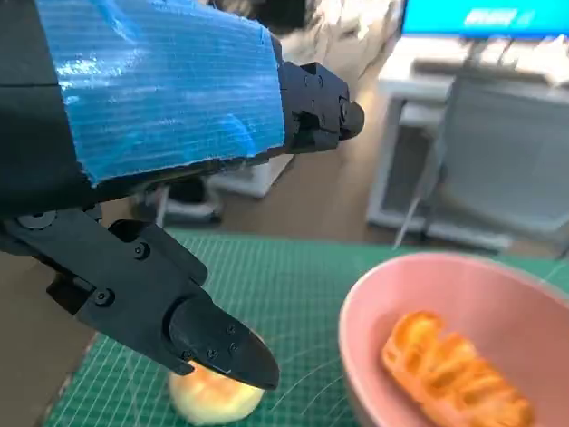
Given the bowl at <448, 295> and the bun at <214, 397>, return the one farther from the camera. The bowl, I'd say.
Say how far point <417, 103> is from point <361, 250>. It comes to 82.6 cm.
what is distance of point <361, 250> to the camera The depth is 48.3 cm.
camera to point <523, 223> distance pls Its depth is about 103.9 cm.
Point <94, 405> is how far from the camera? Roughly 28.3 cm from the viewpoint.
